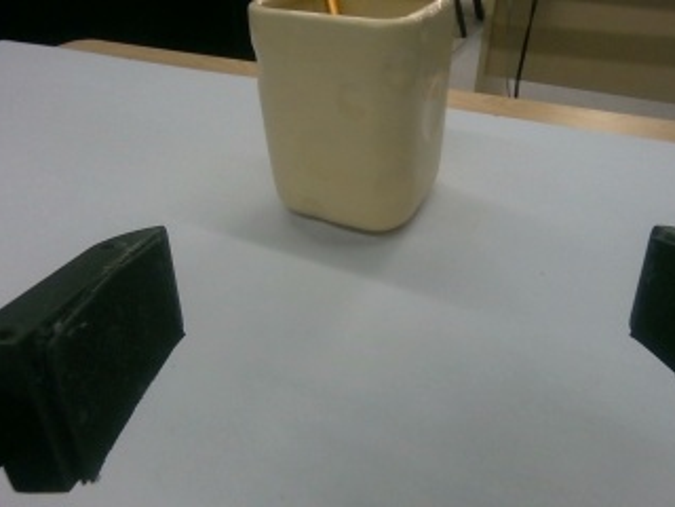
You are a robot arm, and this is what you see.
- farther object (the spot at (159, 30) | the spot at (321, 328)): The spot at (159, 30).
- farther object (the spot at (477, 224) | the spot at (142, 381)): The spot at (477, 224).
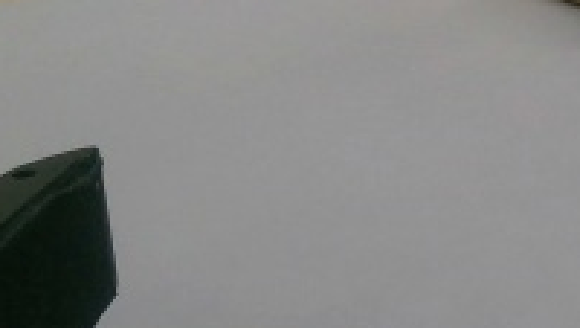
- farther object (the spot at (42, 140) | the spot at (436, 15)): The spot at (436, 15).
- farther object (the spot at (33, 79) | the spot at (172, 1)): The spot at (172, 1).
